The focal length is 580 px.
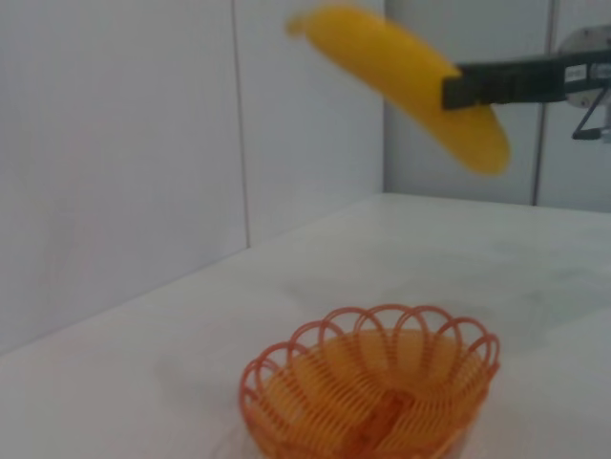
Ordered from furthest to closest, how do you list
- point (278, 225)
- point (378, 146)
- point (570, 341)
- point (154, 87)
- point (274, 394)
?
point (378, 146) → point (278, 225) → point (154, 87) → point (570, 341) → point (274, 394)

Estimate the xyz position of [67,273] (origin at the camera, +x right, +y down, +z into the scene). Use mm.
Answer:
(-211, 37, 533)

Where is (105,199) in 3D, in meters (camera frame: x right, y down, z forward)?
(-0.183, -0.031, 0.554)

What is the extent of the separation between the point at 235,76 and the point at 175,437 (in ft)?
1.433

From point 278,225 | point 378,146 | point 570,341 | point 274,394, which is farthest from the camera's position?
point 378,146

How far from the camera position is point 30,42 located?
0.473 meters

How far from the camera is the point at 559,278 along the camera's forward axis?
2.026 ft

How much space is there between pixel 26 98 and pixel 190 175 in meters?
0.200

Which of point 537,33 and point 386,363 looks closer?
point 386,363

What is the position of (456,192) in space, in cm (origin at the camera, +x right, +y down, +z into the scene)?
(27.0, -6.8, 100.1)

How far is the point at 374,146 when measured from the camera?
1004mm

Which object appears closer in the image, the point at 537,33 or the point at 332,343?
the point at 332,343

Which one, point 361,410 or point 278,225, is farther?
point 278,225

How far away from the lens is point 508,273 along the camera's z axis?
2.099 feet

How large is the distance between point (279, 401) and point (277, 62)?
51.3cm

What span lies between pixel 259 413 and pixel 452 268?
1.314ft

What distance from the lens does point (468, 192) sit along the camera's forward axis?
0.990m

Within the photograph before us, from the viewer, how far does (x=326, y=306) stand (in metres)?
0.575

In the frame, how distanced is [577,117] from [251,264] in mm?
542

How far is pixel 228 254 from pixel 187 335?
20.4 cm

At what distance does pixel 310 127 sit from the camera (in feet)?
2.722

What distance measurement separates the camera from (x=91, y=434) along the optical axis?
390 mm

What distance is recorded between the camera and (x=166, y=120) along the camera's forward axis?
60.4 centimetres
